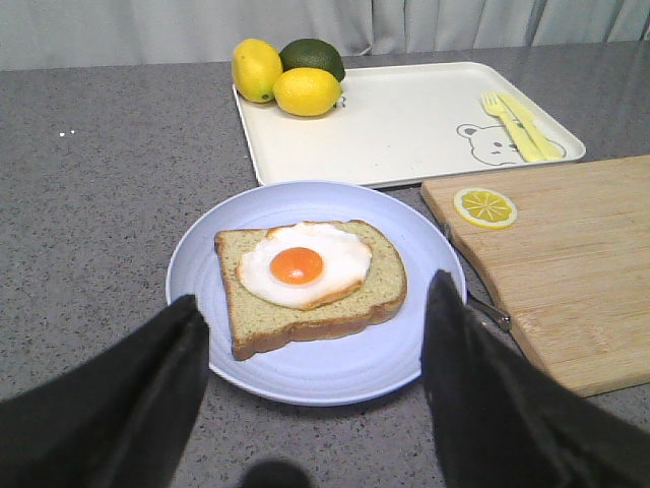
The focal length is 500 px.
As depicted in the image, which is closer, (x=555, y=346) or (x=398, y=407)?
(x=398, y=407)

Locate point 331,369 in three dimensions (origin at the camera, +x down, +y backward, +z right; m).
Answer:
(0.103, -0.346, 0.004)

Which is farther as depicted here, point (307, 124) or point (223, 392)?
point (307, 124)

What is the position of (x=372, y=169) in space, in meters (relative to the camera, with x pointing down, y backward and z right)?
(-0.056, -0.539, 0.050)

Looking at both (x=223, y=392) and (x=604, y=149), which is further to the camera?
(x=604, y=149)

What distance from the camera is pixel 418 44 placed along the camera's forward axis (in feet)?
2.615

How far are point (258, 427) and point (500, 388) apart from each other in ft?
0.869

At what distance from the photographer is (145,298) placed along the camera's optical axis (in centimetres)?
39.1

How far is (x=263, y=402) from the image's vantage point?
0.329 m

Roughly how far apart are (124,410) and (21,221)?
0.448 m

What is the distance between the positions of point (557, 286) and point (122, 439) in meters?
0.389

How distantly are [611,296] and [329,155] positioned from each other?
304mm

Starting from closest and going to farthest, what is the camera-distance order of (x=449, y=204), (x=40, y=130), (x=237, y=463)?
(x=237, y=463) < (x=449, y=204) < (x=40, y=130)

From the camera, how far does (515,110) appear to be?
0.650m

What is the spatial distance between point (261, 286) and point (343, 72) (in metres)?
0.371

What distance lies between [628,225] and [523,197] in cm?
9.3

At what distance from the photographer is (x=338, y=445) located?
0.310m

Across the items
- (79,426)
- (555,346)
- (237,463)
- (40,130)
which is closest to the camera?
(79,426)

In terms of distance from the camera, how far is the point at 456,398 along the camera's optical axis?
0.098 meters

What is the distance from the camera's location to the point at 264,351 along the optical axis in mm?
350

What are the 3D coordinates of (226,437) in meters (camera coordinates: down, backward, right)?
(0.134, -0.310, -0.061)

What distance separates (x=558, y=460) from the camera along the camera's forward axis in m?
0.068

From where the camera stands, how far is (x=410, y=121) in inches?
24.48
